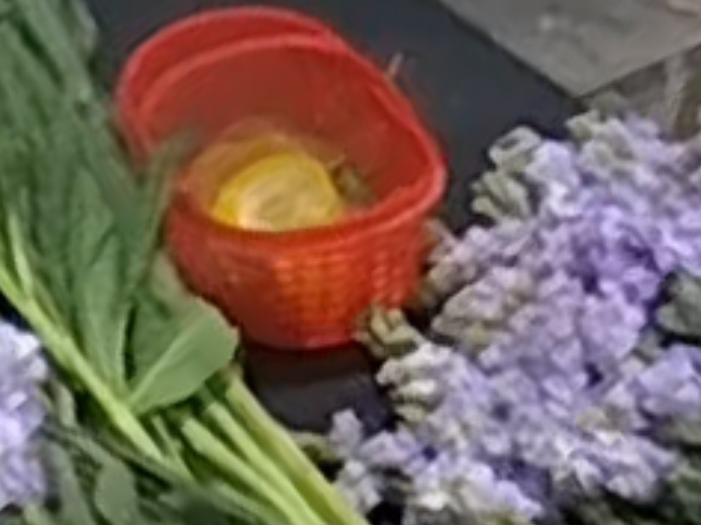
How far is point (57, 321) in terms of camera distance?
880 millimetres

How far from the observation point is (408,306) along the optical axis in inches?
39.92

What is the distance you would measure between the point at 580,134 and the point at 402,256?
0.153 meters

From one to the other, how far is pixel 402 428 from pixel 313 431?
0.053 meters

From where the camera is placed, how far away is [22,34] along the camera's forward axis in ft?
3.358

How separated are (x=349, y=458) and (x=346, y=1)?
1.594 feet

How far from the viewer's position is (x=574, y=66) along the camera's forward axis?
3.954 feet

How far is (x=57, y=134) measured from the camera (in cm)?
96.4

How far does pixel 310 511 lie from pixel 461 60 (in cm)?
46.3

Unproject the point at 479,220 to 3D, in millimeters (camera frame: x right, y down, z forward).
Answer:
(69, -22, 1030)

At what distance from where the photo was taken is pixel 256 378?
986 mm

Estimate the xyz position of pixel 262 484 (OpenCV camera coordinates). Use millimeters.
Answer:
(-40, 102, 888)

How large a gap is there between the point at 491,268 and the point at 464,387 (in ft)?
0.321

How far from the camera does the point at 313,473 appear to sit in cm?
88.3

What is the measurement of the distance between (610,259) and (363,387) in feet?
0.457

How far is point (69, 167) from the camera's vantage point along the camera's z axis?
0.930 metres

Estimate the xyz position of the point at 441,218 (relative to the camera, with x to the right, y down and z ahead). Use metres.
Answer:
(0.049, -0.024, 1.038)

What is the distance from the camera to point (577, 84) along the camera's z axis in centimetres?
120.0
